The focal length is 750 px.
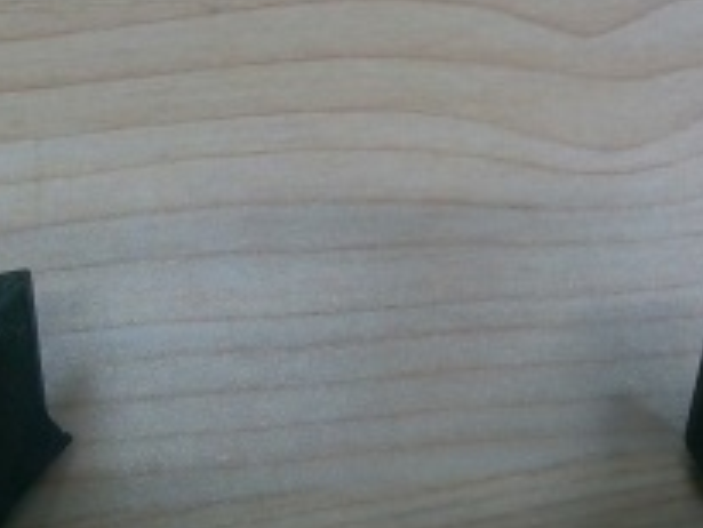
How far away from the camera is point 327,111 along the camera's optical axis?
0.412ft

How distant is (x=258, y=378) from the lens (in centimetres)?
10.4

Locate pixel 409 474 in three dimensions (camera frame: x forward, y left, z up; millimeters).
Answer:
(99, -8, -28)

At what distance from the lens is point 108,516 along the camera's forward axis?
0.09m

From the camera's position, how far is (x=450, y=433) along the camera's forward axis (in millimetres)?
102

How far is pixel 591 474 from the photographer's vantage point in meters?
0.10

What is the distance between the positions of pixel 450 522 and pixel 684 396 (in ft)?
0.12

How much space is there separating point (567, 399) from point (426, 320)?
2.2 cm

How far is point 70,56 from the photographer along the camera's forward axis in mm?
128

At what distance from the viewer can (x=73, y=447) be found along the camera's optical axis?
0.10 metres

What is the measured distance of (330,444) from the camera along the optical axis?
0.329 feet

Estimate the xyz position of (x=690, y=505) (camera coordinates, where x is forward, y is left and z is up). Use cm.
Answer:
(9.9, -4.4, -3.2)

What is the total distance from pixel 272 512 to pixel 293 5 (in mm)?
89

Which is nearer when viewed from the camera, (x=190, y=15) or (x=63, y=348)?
(x=63, y=348)

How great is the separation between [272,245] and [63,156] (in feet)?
0.12

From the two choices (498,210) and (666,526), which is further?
(498,210)

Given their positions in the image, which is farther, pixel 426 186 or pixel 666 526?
pixel 426 186

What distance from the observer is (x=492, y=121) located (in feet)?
0.42

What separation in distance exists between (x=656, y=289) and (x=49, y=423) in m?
0.09

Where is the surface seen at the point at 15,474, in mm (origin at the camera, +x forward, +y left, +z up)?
(80, 38, -24)

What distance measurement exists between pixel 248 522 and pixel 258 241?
0.136 ft
